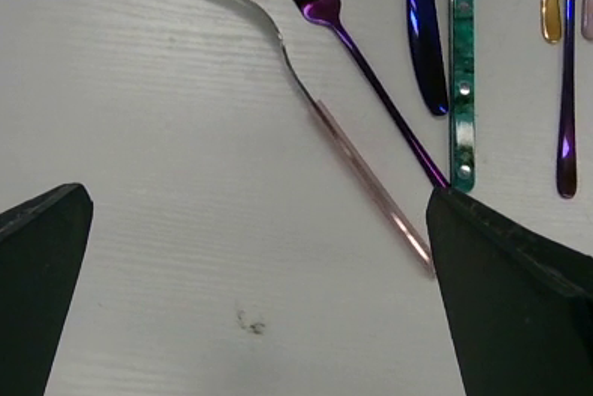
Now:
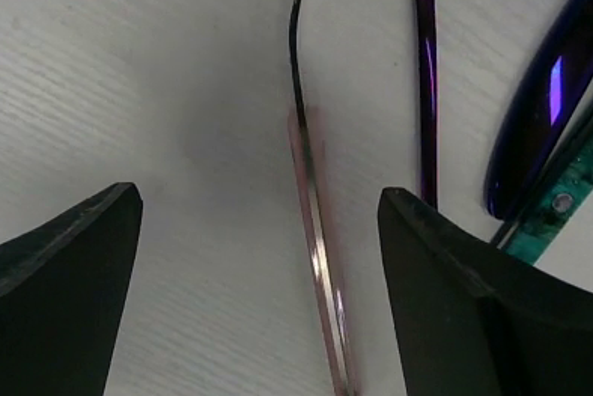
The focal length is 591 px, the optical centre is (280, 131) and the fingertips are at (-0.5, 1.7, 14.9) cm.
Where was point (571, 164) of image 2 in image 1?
[455, 68]
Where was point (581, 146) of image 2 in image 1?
[453, 58]
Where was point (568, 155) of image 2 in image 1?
[452, 66]
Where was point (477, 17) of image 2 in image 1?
[369, 30]
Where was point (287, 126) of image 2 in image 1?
[312, 117]
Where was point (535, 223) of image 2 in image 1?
[459, 106]
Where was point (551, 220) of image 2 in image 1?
[465, 100]
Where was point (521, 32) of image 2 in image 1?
[394, 28]
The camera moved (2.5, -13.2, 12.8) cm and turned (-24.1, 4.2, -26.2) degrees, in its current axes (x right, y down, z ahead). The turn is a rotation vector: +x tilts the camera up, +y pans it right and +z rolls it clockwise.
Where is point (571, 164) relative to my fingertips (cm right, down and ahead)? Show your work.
In image 1: (455, 68)
Lens distortion: small
Without the rotation = (455, 68) rotated by (24.1, -4.2, 26.2) degrees = (497, -110)
Parallax in y = -110 - 164 = -274 px
Pixels from centre = -110 - 131 = -241 px
Depth = (focal length × move down - pixels from centre × move ahead) / parallax = (591 × (-13.2) - (-241) × 12.8) / (-274) = (-7801.2 - (-3084.8)) / (-274) = -4716.4 / (-274) = 17.2 cm
Right of the camera = (x - centre x) × depth / focal length = (571 - 280) × 17.2 / 591 = 8.5 cm
Down from the camera = (y - centre y) × depth / focal length = (164 - 131) × 17.2 / 591 = 1.0 cm
From the fingertips = (right, down, depth) - fingertips = (8.5, 1.0, 17.2) - (-0.5, 1.7, 14.9) = (9.0, -0.7, 2.3) cm
Between the fingers? no
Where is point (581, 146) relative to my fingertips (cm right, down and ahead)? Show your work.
In image 1: (453, 58)
Lens distortion: small
Without the rotation = (453, 58) rotated by (24.1, -4.2, 26.2) degrees = (501, -121)
Parallax in y = -121 - 146 = -267 px
Pixels from centre = -121 - 131 = -252 px
Depth = (focal length × move down - pixels from centre × move ahead) / parallax = (591 × (-13.2) - (-252) × 12.8) / (-267) = (-7801.2 - (-3225.6)) / (-267) = -4575.6 / (-267) = 17.1 cm
Right of the camera = (x - centre x) × depth / focal length = (581 - 280) × 17.1 / 591 = 8.7 cm
Down from the camera = (y - centre y) × depth / focal length = (146 - 131) × 17.1 / 591 = 0.4 cm
From the fingertips = (right, down, depth) - fingertips = (8.7, 0.4, 17.1) - (-0.5, 1.7, 14.9) = (9.2, -1.3, 2.2) cm
Between the fingers? no
